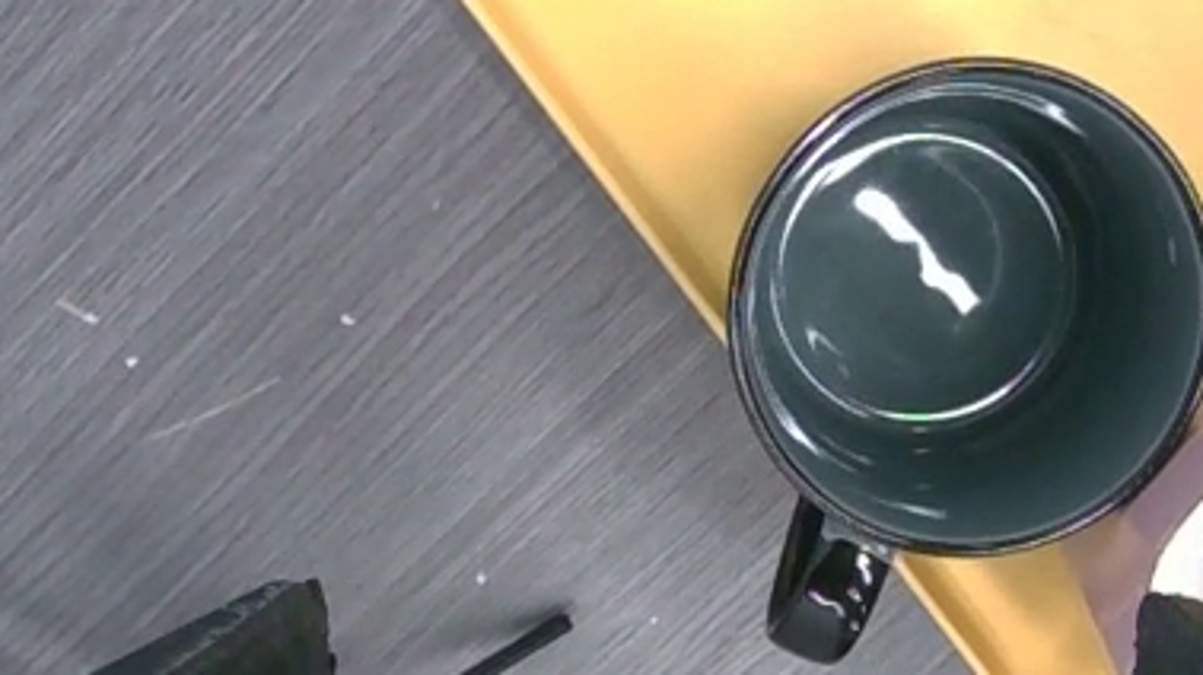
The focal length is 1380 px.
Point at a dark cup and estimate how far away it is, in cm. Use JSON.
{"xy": [972, 272], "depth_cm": 32.4}
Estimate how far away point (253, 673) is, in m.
0.126
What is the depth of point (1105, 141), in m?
0.258
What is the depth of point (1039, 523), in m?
0.260
